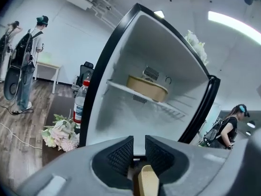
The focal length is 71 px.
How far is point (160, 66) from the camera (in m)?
0.375
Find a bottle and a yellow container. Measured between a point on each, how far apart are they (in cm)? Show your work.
Bottle: at (80, 105), depth ≈ 24.2 cm
Yellow container: at (147, 88), depth ≈ 22.5 cm
Difference across the image ≈ 27.4 cm
Depth difference = 24.2 − 22.5 = 1.7 cm
Total distance = √(difference across the image² + depth difference²) = √(27.4² + 1.7²) = 27.5 cm
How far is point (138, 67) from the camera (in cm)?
35.0
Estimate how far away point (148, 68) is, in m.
0.366
